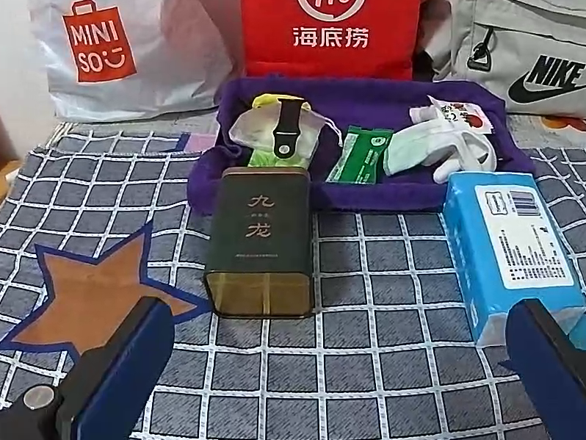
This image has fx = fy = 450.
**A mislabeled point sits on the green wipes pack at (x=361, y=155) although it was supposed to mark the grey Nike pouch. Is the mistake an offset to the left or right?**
Left.

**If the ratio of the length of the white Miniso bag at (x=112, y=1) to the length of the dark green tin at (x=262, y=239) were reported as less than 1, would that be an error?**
Yes.

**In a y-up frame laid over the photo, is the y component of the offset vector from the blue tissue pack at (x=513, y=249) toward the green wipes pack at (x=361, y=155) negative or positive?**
Positive.

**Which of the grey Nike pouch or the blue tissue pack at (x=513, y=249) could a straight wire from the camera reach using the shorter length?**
The blue tissue pack.

